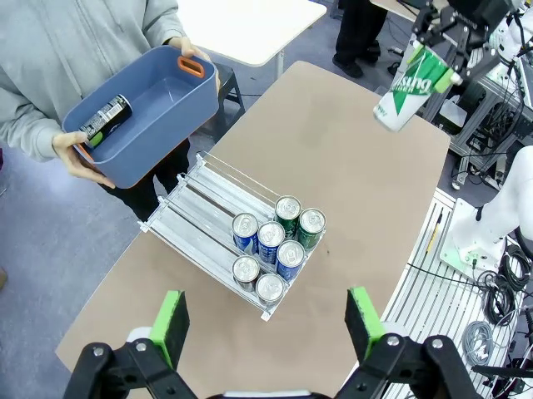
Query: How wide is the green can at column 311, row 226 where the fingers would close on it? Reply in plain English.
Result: Around 46 millimeters across.
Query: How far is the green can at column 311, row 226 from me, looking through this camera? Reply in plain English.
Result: 564 millimeters or so.
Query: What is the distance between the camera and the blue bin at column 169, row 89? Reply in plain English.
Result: It's 641 millimeters away.
